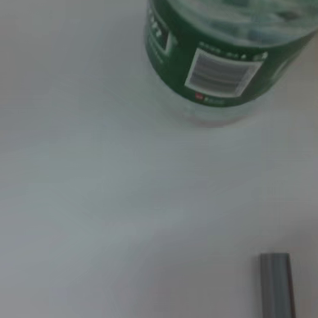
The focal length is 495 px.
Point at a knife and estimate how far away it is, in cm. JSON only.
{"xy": [277, 302], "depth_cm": 19.4}
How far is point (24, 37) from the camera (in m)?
0.224
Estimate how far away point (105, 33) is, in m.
0.228
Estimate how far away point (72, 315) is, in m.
0.200
